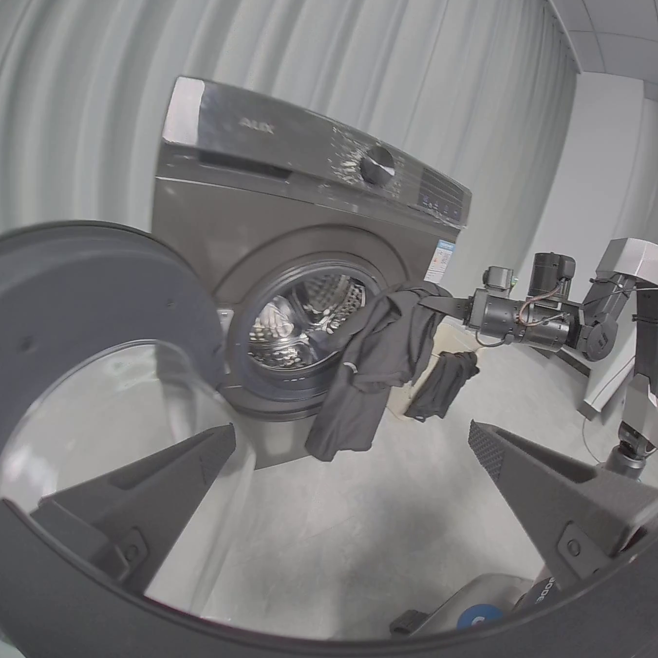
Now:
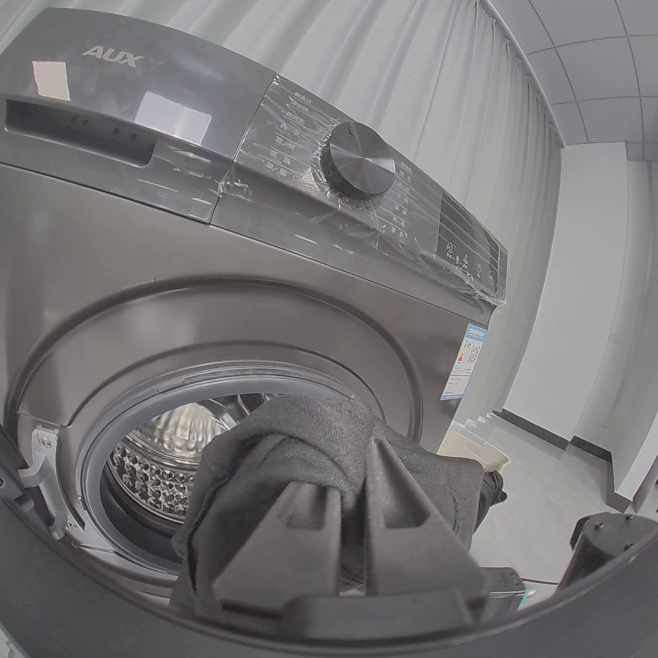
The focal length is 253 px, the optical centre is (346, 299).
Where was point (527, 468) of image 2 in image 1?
[512, 366]
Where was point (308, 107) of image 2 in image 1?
[351, 139]
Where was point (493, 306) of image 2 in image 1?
[458, 229]
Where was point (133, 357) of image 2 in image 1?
[279, 263]
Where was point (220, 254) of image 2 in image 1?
[319, 215]
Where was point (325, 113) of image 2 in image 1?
[360, 141]
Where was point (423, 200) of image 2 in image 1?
[411, 176]
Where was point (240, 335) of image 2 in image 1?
[324, 249]
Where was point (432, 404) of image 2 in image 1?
[418, 287]
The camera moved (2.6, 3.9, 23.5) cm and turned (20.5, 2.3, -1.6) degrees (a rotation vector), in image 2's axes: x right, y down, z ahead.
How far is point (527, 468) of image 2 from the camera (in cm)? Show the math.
Same point in image 1: (512, 366)
Lens distortion: too large to triangulate
Depth by eye ≈ 120.7 cm
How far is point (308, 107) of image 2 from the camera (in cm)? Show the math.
Same point in image 1: (351, 139)
Lens distortion: too large to triangulate
Depth by eye ≈ 15.8 cm
